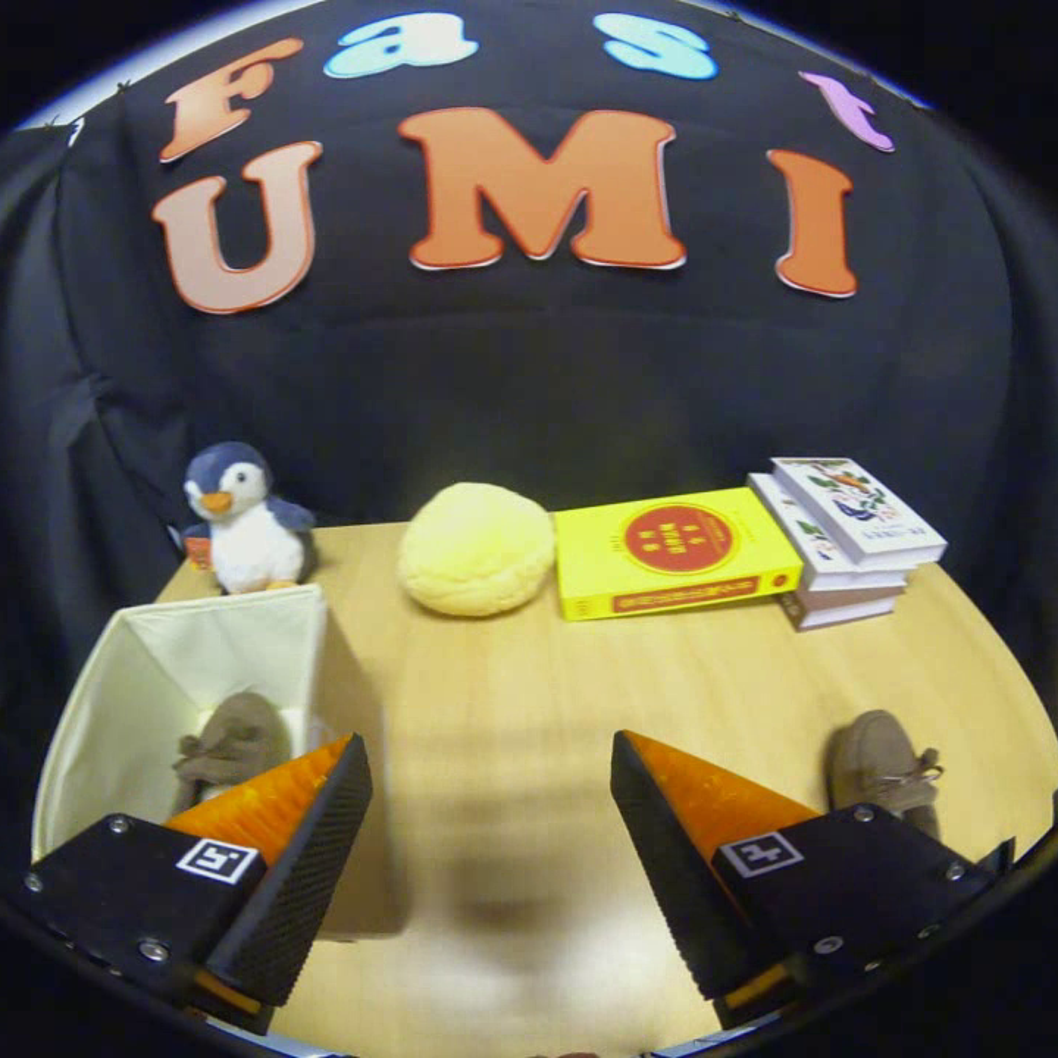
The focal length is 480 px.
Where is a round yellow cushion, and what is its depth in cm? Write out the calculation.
Pixel: (475, 548)
Endpoints: (399, 543), (555, 559)
Apparent size = sqrt((555 - 399)^2 + (559 - 543)^2) = 157 px
Real size ≈ 16.1 cm
Distance = focal length * real size / apparent size = 480 * 16.1 / 157 = 49.2 cm
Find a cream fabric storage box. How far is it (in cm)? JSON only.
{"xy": [125, 692], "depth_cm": 28.4}
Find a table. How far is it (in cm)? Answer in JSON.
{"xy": [492, 706], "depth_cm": 40.9}
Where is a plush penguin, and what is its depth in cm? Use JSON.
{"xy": [243, 522], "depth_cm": 50.6}
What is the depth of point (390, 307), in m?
0.593
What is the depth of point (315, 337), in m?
0.633
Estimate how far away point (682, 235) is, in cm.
47.9
